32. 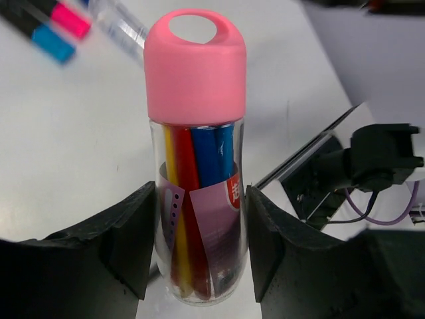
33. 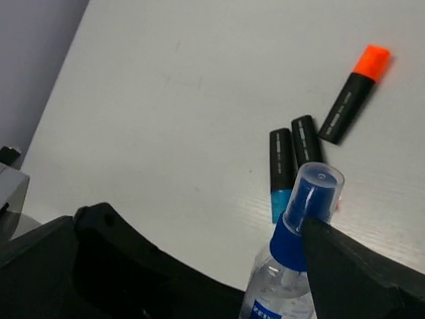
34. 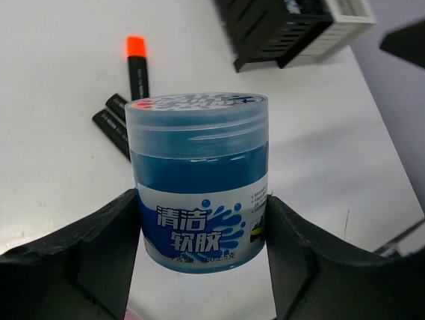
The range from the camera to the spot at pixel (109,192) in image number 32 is 27 cm.
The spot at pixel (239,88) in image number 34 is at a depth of 49 cm.
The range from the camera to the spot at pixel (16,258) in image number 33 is 10 cm.
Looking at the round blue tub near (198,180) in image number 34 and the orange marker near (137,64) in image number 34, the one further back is the orange marker.
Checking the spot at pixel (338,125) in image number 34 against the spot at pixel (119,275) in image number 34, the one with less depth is the spot at pixel (119,275) in image number 34.
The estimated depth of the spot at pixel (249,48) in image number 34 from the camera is 46 cm.
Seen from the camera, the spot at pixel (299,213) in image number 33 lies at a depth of 16 cm.
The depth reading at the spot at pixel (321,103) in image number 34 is 57 cm.
